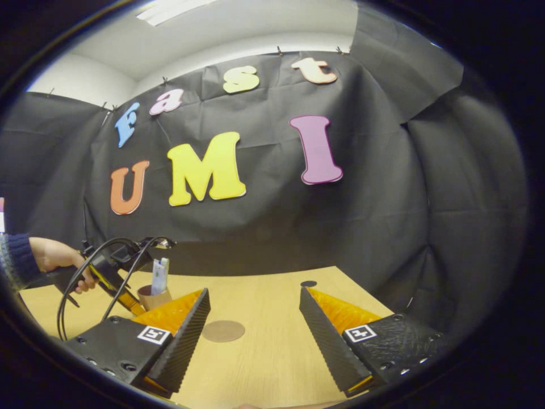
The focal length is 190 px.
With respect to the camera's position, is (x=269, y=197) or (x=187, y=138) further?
(x=187, y=138)

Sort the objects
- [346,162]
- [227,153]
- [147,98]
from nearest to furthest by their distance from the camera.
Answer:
[346,162], [227,153], [147,98]

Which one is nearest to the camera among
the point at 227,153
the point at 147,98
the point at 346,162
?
the point at 346,162

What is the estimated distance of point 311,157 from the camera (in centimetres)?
64.1

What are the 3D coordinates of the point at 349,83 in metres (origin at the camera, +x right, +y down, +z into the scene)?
(0.397, -0.669, 0.641)

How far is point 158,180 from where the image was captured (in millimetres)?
757

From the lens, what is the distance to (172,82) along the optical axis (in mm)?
846

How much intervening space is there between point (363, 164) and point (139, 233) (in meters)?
1.072

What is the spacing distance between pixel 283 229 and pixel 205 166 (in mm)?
444

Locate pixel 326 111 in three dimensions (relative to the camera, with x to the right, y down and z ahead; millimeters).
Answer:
(237, -449, 656)

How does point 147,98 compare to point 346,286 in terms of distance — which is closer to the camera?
point 346,286

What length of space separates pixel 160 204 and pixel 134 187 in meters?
0.243

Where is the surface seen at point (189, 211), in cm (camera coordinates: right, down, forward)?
(-35.0, 3.0, 71.6)

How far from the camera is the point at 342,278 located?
20.75 inches

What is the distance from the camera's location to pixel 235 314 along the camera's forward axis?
1.244ft

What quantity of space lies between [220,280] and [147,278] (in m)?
0.372

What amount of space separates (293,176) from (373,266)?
52.4 centimetres

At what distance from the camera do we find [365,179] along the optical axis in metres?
0.632

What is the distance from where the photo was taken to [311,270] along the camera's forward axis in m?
0.672

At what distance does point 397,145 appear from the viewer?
0.604 metres

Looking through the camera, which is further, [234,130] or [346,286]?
[234,130]

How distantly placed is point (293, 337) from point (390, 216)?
1.963 ft

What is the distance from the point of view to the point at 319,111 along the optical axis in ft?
2.180
